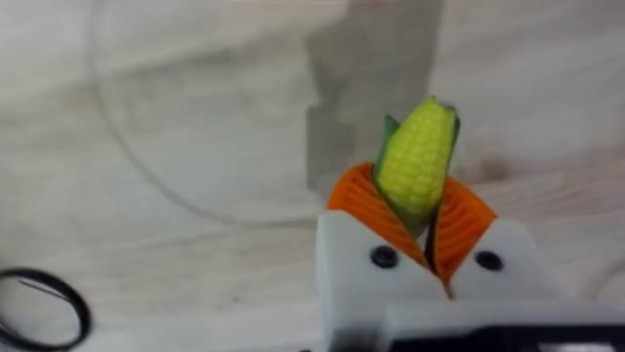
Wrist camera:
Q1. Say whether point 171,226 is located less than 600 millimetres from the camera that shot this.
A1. Yes

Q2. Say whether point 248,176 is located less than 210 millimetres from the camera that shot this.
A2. No

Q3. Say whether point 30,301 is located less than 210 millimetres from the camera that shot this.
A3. No

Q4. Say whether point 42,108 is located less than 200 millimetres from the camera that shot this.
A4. No

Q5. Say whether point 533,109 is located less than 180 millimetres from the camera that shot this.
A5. No

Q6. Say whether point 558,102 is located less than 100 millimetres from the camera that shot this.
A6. No

